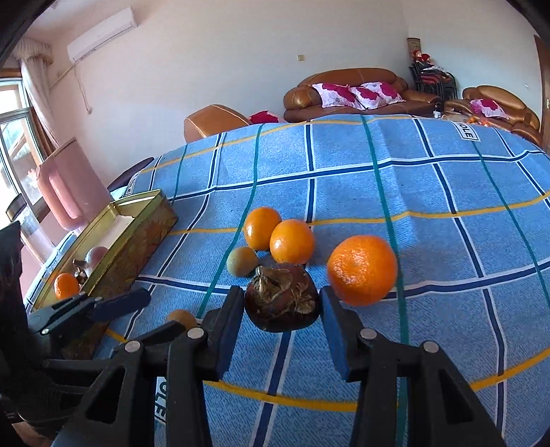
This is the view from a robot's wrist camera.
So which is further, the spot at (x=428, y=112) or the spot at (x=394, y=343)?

spot at (x=428, y=112)

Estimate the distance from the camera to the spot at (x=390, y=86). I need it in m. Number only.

2.188

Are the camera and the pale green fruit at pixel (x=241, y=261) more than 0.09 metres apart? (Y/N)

Y

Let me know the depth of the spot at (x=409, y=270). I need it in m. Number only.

0.141

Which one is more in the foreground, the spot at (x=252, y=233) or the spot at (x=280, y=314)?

spot at (x=280, y=314)

